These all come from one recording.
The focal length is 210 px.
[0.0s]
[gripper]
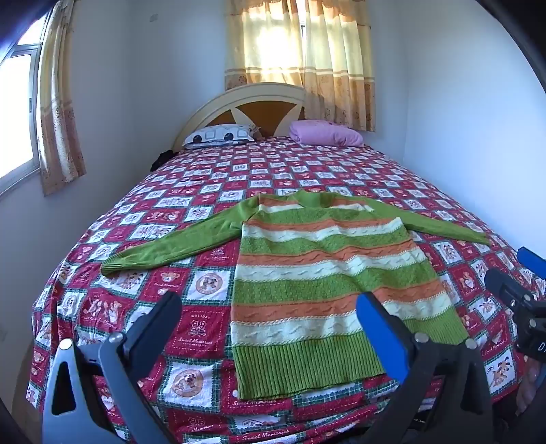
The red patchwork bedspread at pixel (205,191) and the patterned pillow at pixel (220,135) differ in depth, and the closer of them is the red patchwork bedspread.
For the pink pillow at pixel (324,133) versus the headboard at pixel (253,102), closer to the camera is the pink pillow.
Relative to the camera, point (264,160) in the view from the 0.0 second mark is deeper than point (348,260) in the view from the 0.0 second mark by 0.69 meters.
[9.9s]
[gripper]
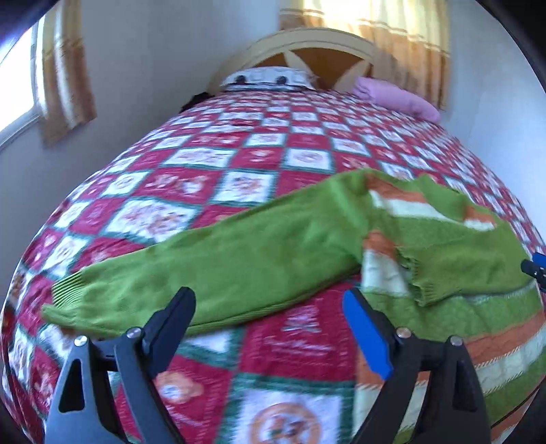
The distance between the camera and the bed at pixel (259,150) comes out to 0.38 meters.
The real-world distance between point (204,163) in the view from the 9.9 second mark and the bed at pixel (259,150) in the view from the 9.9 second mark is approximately 0.11 meters.
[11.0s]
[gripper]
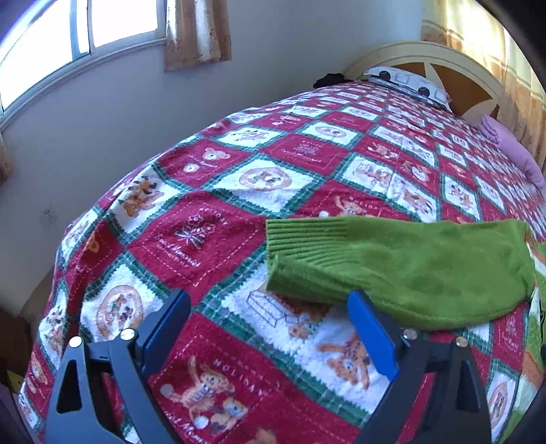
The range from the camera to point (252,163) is 0.24 meters.
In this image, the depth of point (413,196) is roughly 0.21 meters.
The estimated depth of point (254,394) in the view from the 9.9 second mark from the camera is 0.12 meters.
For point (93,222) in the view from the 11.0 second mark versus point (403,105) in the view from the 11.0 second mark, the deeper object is point (403,105) in the view from the 11.0 second mark.
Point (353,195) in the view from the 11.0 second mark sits 0.20 meters from the camera.
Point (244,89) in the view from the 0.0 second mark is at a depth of 1.56 meters.
